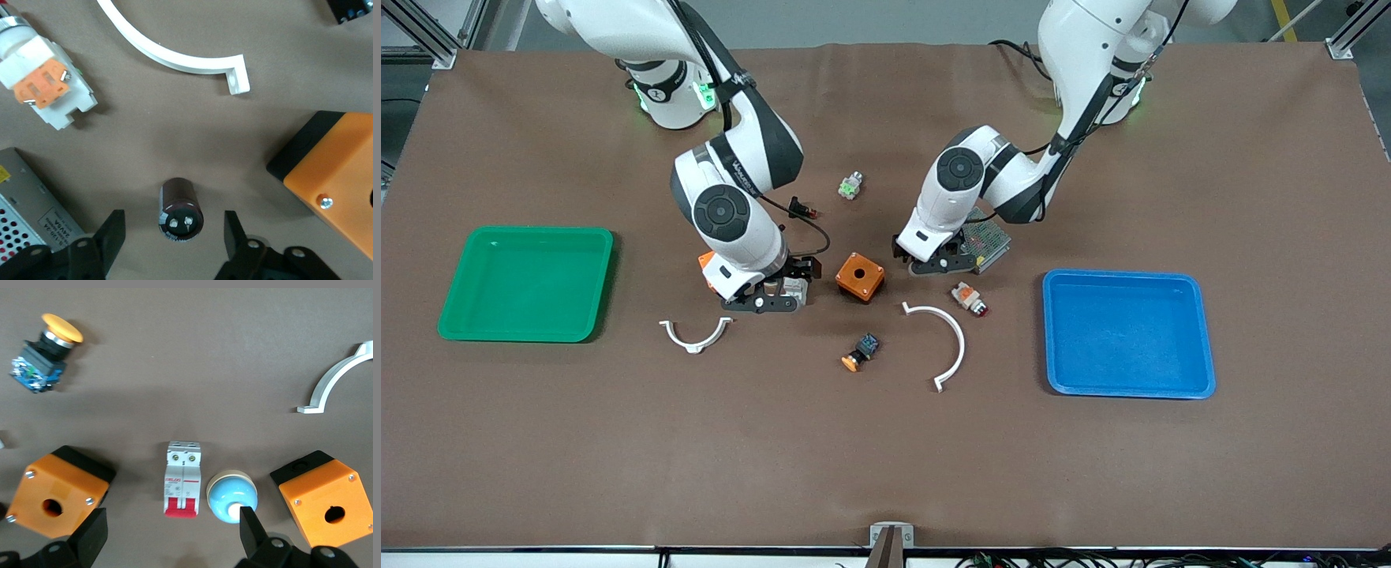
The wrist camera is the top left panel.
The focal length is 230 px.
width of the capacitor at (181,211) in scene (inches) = 1.1
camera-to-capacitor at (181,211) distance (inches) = 5.8
